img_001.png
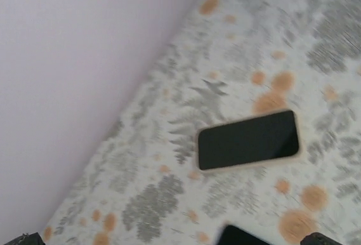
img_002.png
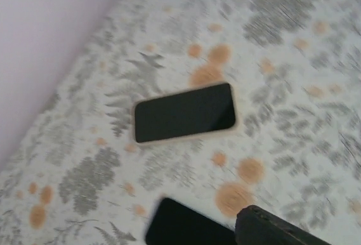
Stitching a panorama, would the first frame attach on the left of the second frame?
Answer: yes
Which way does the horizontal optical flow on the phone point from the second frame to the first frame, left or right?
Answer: right
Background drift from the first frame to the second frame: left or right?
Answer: left
